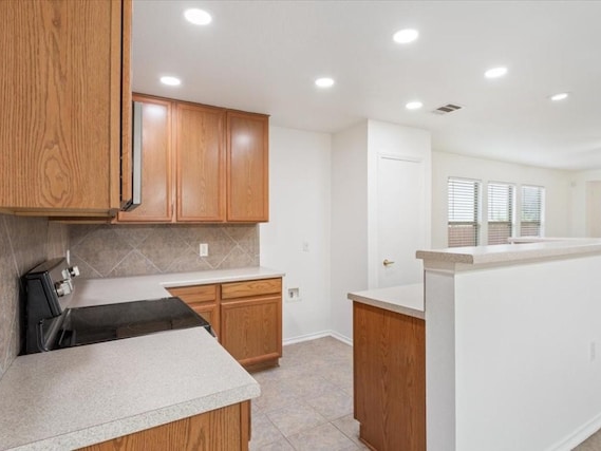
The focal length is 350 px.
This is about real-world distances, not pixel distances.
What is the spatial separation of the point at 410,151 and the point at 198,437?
3.67 meters

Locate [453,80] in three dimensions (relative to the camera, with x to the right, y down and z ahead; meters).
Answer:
(1.19, -1.12, 2.68)

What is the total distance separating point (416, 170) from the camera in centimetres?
400

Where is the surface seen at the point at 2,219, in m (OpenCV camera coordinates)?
(-0.91, -0.02, 1.11)

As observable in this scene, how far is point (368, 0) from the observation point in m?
1.73

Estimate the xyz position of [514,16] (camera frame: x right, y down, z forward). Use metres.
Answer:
(1.15, -1.12, 1.83)

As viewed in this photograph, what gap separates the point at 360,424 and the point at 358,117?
2.77 meters

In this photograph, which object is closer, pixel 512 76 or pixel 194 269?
pixel 512 76

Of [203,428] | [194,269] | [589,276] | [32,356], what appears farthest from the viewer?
[194,269]

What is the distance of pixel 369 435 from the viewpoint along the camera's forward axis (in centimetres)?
206

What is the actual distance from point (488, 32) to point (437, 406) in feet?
6.70

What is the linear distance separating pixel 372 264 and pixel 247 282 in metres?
1.34

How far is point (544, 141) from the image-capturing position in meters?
4.60

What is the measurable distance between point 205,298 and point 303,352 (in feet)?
4.39

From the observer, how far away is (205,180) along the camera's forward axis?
3244 mm

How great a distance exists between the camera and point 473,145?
4832 mm

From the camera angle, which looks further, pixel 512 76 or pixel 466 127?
pixel 466 127

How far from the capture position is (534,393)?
1.86 meters

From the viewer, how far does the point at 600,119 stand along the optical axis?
3658 mm

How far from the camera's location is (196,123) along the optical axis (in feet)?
10.5

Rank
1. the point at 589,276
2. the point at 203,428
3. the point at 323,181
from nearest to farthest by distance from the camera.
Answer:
the point at 203,428
the point at 589,276
the point at 323,181

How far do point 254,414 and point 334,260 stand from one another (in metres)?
2.10

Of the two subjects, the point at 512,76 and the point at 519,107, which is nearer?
the point at 512,76
